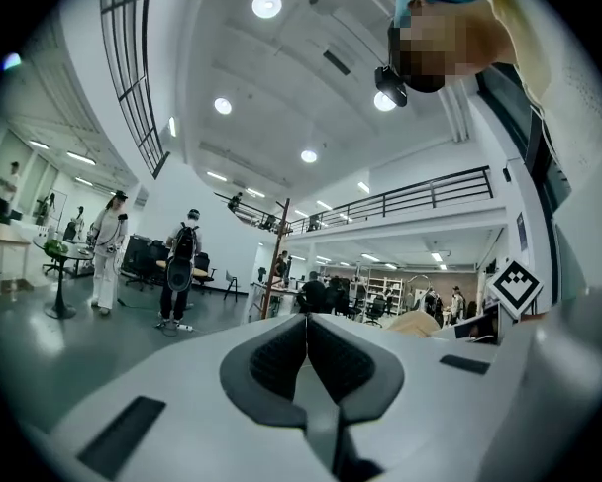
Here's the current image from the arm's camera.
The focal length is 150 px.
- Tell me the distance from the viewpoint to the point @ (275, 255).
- 116 cm
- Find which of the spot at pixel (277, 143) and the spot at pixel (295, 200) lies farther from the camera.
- the spot at pixel (295, 200)
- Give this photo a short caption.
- Fisheye gripper view of a busy two-level workspace
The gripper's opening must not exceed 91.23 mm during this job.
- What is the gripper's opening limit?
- The gripper's opening limit is 91.23 mm.
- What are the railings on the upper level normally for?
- They keep people from falling off the edge.
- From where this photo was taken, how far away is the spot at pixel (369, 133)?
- 434 cm
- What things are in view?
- Gripper, people, tables, chairs, railings, ceiling lights, black-and-white marker
